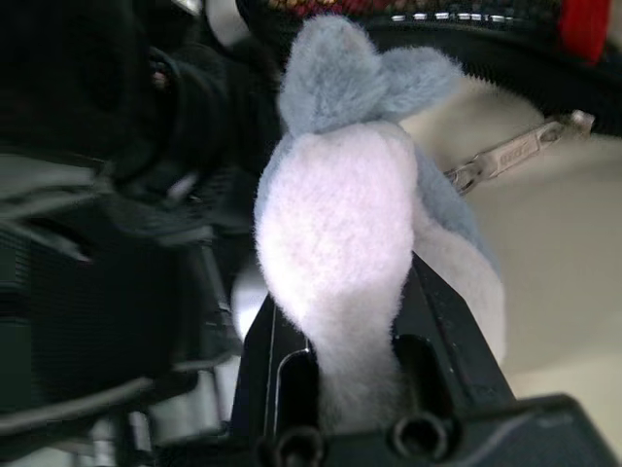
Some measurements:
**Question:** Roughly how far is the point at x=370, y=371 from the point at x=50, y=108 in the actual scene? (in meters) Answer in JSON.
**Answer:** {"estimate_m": 0.095}

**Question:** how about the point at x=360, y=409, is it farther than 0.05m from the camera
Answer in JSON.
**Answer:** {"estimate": true}

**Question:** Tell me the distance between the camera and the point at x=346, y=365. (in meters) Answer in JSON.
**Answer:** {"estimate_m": 0.064}

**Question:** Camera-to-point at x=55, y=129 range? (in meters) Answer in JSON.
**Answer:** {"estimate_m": 0.095}

